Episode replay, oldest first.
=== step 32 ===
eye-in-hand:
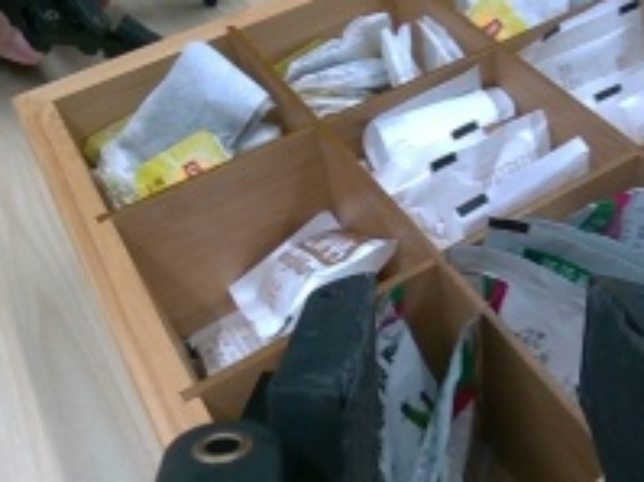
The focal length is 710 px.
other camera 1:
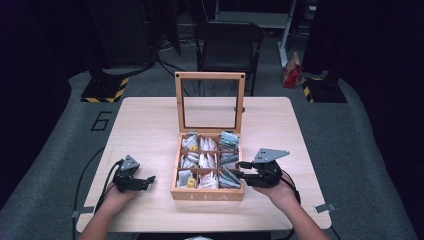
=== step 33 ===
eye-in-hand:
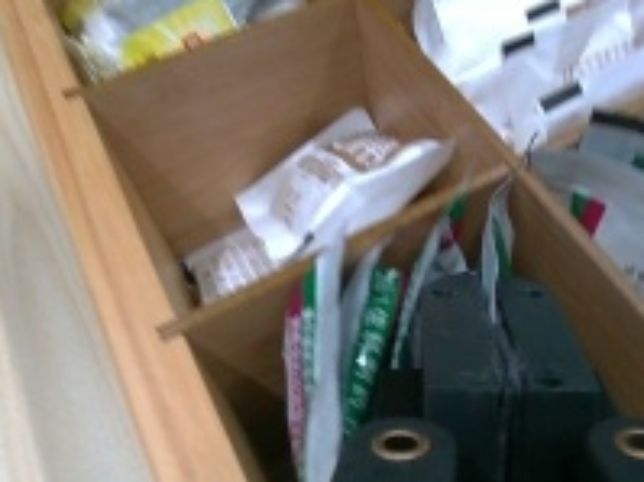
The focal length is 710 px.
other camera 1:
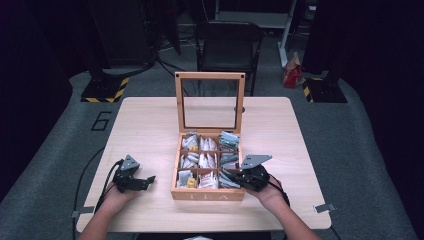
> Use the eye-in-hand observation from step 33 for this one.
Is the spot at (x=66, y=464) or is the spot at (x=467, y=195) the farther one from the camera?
spot at (x=66, y=464)
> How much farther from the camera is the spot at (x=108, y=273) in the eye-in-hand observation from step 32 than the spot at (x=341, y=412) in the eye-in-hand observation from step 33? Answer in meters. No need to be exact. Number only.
0.11
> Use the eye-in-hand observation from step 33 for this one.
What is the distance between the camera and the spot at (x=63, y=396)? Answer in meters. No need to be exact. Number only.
0.20
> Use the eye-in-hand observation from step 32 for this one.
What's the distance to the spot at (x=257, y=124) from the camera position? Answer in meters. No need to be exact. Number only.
0.25
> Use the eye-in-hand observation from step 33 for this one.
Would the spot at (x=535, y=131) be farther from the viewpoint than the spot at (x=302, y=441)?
Yes
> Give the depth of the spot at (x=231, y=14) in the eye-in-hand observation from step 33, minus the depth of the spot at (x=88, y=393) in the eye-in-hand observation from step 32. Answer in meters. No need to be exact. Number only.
-0.07
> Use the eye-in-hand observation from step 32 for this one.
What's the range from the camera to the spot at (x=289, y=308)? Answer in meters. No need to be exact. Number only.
0.20
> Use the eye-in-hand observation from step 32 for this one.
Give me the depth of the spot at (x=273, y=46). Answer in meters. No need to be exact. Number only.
0.28
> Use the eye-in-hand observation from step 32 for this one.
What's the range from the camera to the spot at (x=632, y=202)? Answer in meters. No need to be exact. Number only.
0.18
